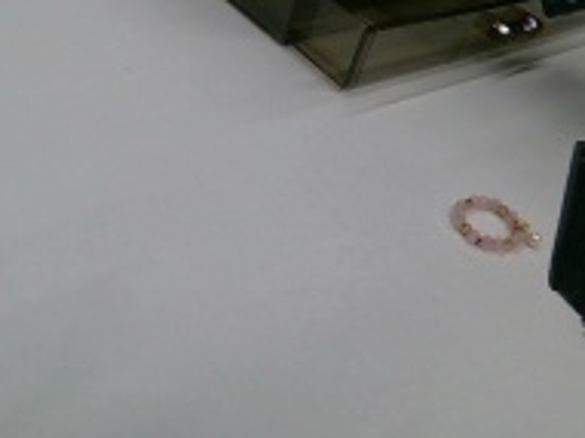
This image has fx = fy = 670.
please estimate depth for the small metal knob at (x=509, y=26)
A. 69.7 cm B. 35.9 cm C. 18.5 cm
B
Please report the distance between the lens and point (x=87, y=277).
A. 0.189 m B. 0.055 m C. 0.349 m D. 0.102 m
A
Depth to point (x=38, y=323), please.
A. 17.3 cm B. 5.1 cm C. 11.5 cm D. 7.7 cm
A
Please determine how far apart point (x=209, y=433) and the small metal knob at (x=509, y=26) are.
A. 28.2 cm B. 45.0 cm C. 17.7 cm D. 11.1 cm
A
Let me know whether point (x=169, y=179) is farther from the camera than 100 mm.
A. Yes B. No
A
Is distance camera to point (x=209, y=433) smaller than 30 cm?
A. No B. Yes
B
